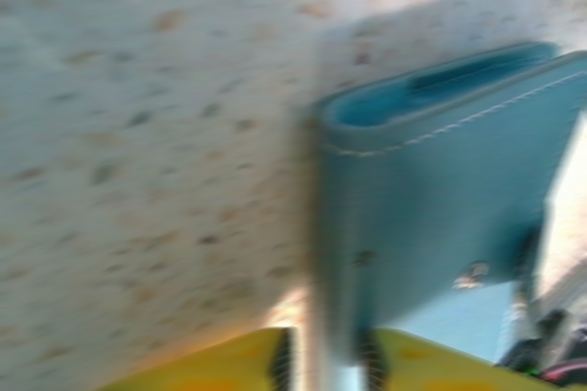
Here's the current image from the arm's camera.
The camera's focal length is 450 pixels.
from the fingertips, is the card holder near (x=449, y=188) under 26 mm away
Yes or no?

no

